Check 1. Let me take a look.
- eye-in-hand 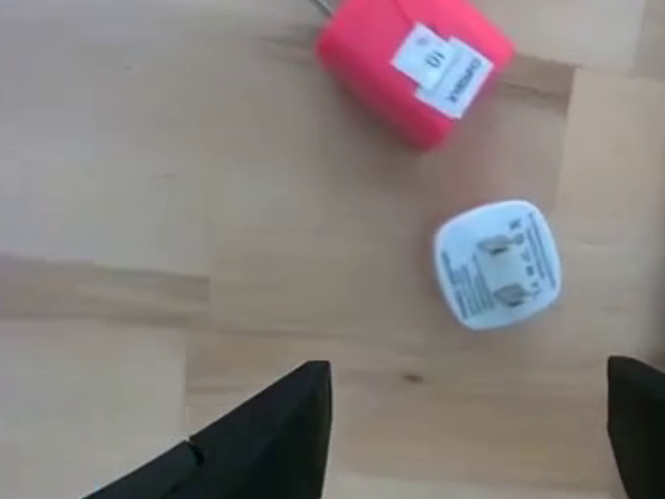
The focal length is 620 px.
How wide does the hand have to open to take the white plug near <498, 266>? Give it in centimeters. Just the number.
3.1
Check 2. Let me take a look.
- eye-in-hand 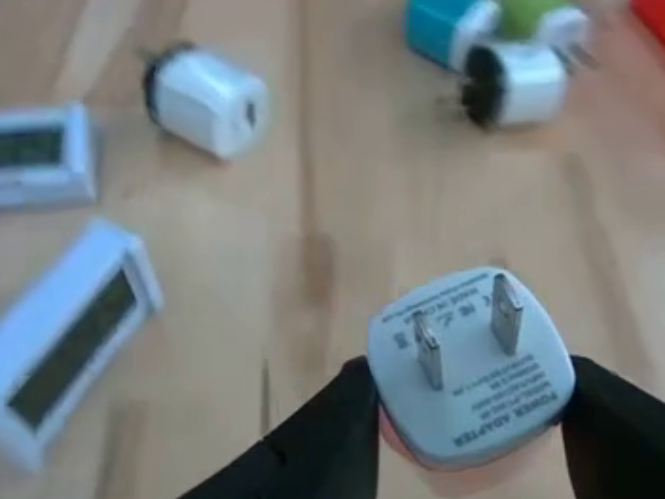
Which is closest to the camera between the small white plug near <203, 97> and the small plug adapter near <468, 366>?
small plug adapter
